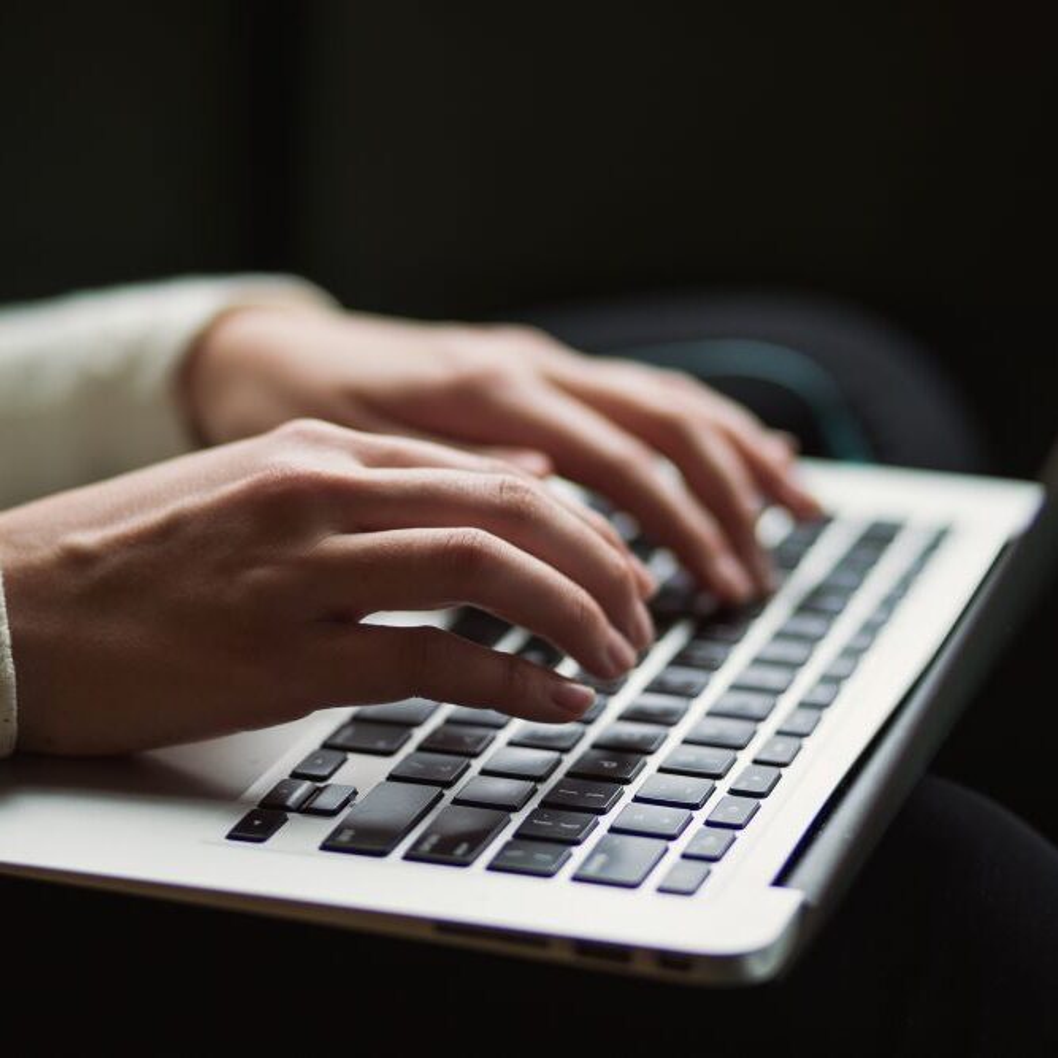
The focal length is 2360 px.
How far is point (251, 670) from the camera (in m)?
0.632
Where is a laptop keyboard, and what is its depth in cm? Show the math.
Location: (621, 760)
Opposite edges: (227, 836), (944, 532)
Span in pixels = sqrt((944 - 227)**2 + (836 - 532)**2) = 779 px
Physical span ~ 21.0 cm
Depth = focal length * physical span / span in pixels = 2360 * 21.0 / 779 = 63.6 cm
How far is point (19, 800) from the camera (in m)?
0.625
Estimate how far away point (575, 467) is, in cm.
80.0
